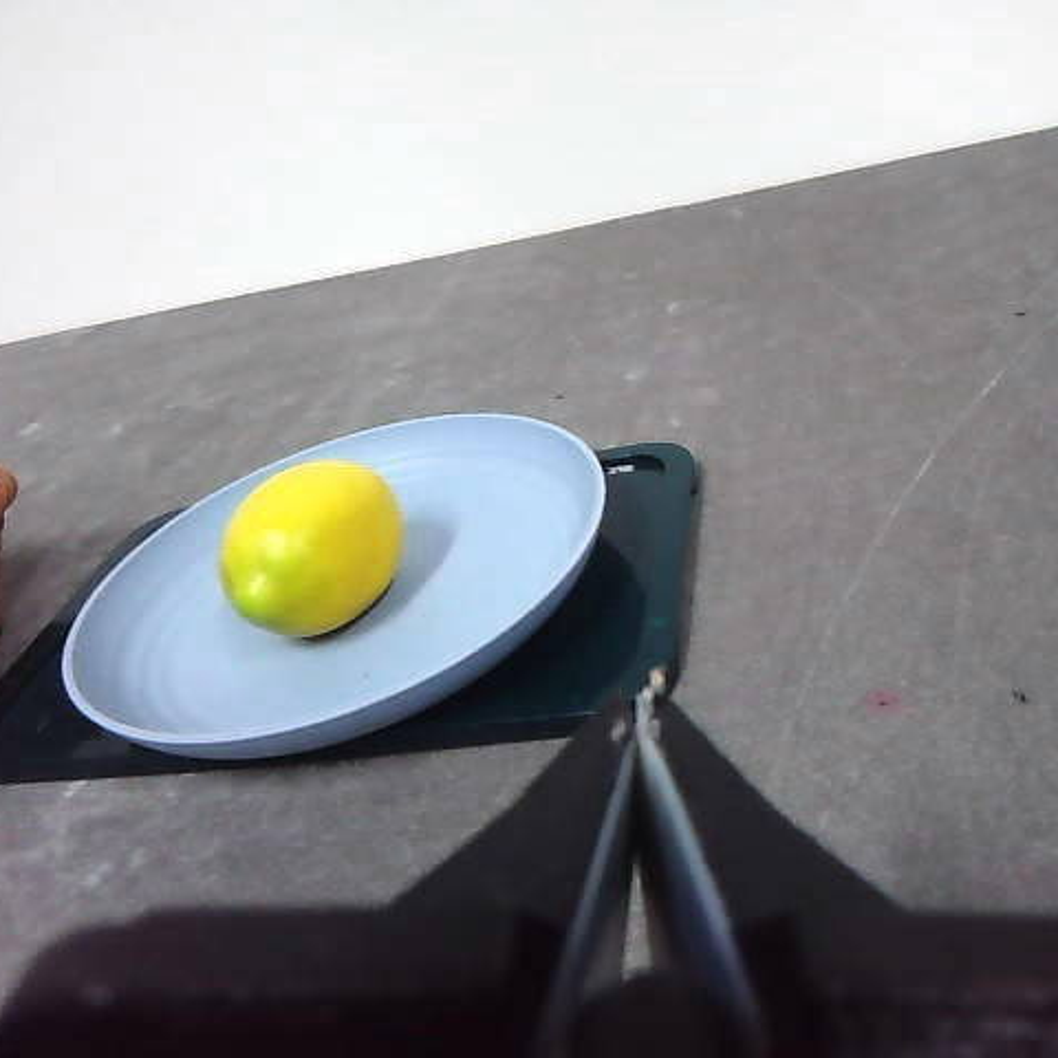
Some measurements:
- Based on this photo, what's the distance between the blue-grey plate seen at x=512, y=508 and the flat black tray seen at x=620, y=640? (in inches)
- Close to 3.8 in.
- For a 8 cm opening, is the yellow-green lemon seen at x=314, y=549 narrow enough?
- yes
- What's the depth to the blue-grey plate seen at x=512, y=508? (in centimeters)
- Estimated at 39.6 cm.
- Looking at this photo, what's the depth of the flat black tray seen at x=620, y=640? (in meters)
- The flat black tray seen at x=620, y=640 sits about 0.325 m away.
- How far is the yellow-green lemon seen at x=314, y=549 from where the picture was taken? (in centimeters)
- 33.0 cm, roughly.
